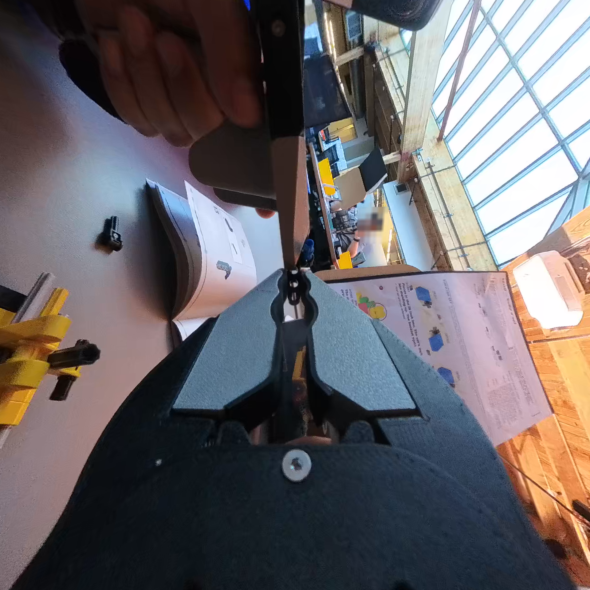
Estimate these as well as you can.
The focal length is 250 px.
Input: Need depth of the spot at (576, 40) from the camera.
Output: Estimated at 134.3 inches.
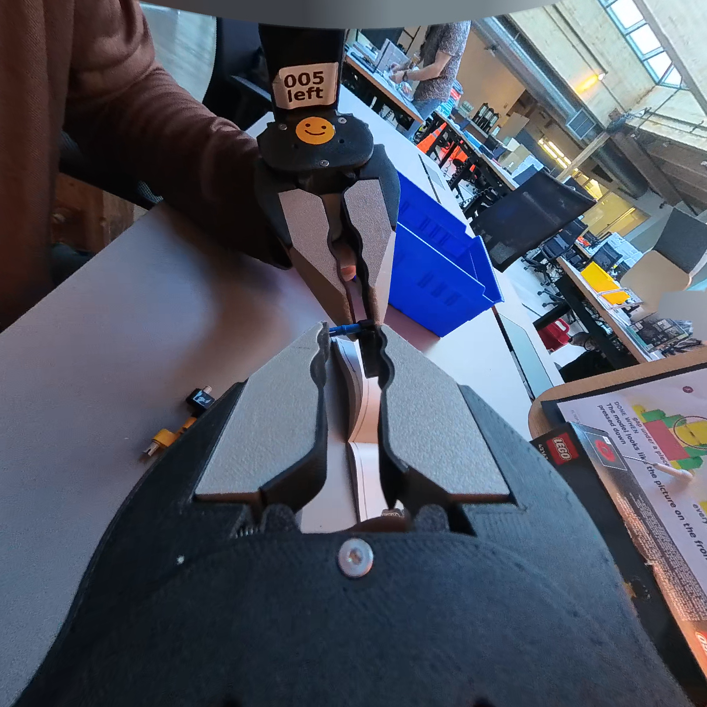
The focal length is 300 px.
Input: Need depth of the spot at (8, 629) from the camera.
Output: Estimated at 4.7 inches.
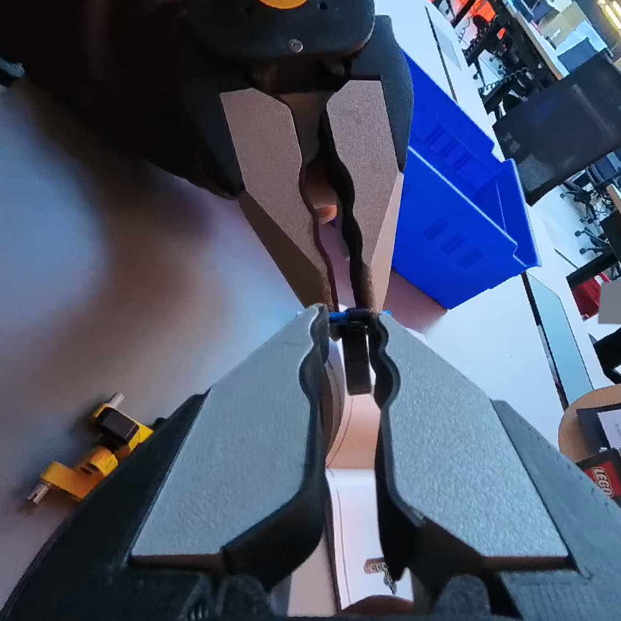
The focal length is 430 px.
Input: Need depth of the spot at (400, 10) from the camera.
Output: Estimated at 46.8 inches.
